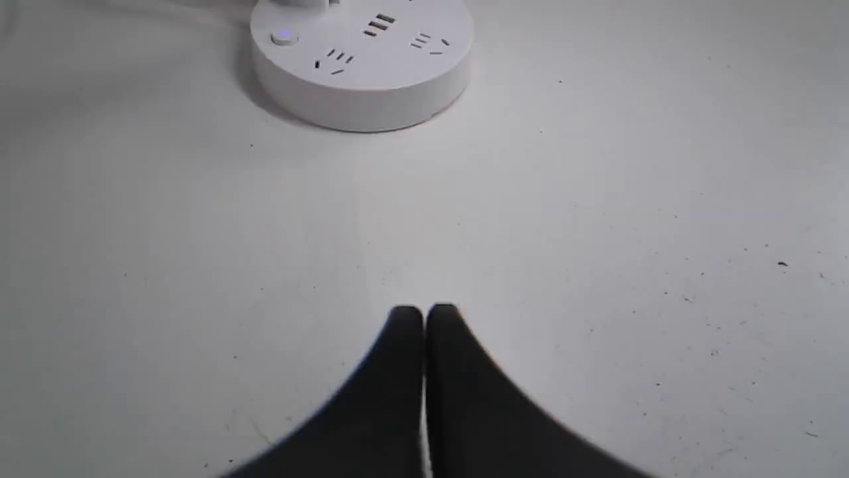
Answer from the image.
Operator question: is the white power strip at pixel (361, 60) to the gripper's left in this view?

Yes.

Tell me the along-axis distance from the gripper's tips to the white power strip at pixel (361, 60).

Around 0.269 meters to go.

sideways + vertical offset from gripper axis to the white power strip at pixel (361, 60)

Go 0.034 meters left and 0.027 meters up.

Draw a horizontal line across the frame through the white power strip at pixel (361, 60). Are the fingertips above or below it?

In the frame, the fingertips are below the white power strip at pixel (361, 60).

